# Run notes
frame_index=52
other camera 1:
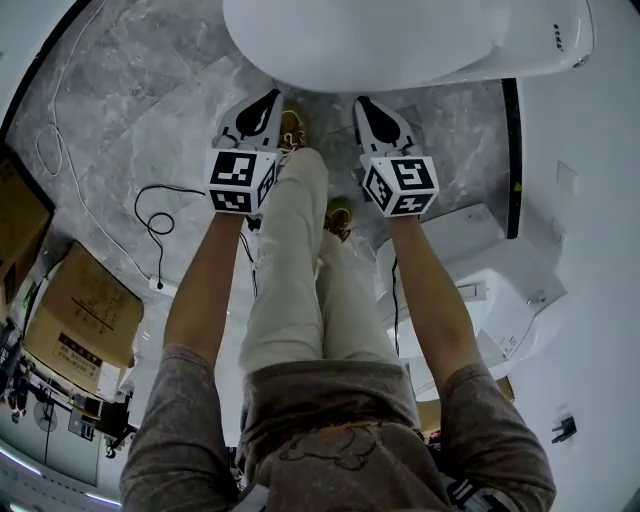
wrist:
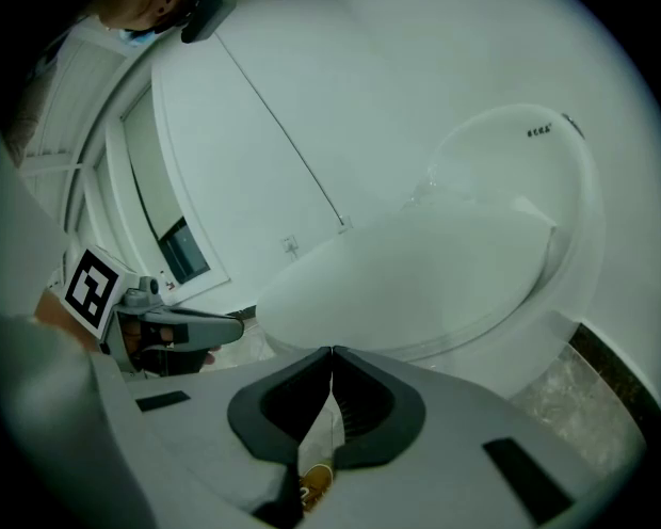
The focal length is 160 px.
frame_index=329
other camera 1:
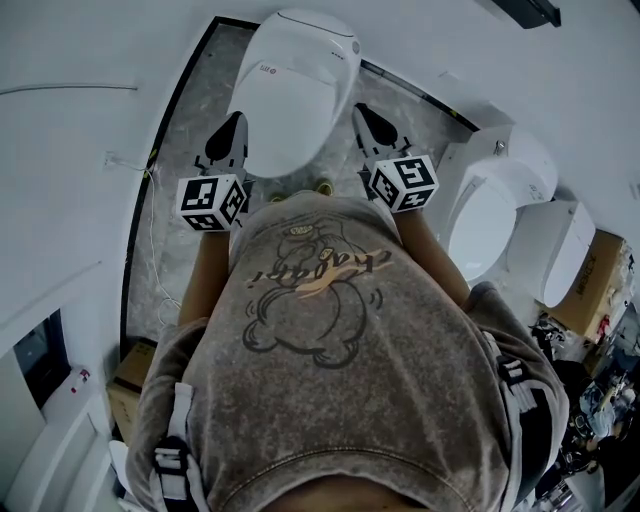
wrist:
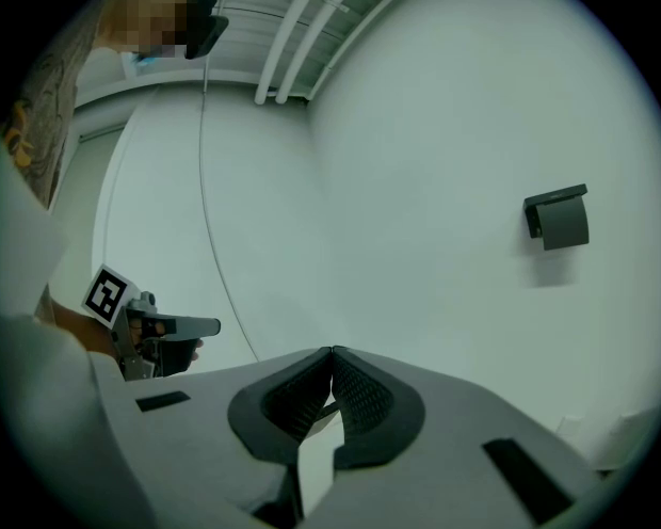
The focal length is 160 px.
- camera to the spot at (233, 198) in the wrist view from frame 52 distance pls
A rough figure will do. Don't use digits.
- eighty-eight centimetres
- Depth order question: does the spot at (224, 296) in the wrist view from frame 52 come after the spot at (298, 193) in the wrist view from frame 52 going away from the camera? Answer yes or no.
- yes
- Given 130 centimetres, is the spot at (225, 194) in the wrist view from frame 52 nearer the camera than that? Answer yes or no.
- yes
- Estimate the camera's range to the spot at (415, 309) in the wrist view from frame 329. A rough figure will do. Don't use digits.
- sixty-five centimetres
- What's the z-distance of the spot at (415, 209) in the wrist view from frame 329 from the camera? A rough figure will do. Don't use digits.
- sixty centimetres
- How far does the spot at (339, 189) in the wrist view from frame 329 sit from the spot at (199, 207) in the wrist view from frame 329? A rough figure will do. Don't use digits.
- eighty-nine centimetres
